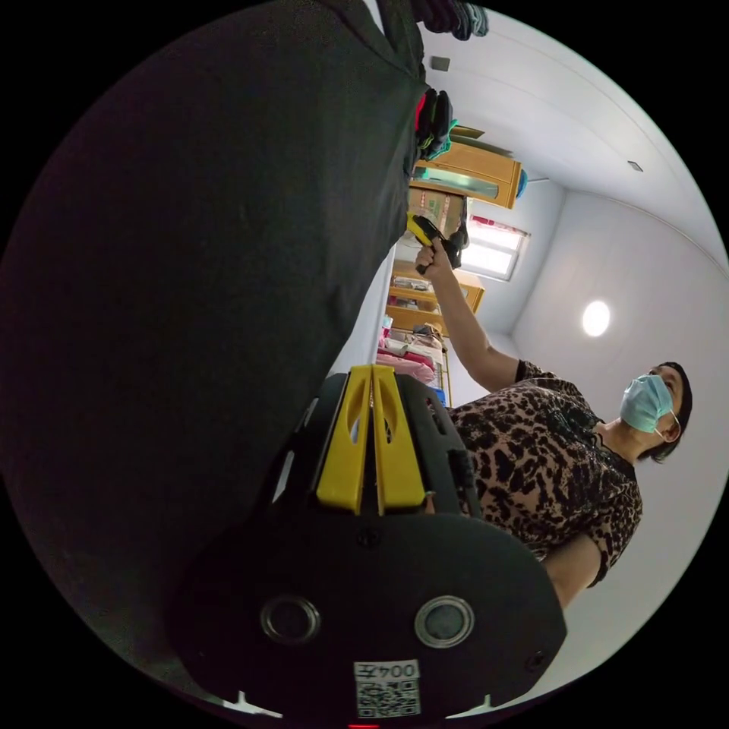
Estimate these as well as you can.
From the viewpoint of this photo, the surface at (417,490) is 6.2 centimeters away.
